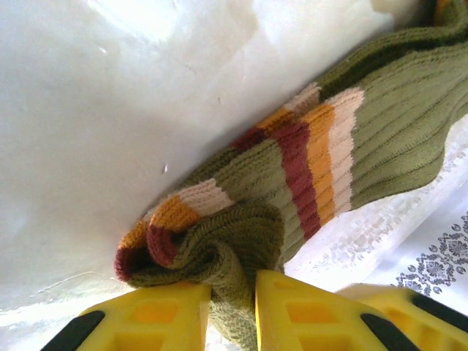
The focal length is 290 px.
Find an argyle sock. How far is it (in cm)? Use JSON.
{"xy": [368, 145], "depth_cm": 10.6}
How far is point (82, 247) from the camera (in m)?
0.07
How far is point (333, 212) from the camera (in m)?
0.13
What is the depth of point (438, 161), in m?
0.13
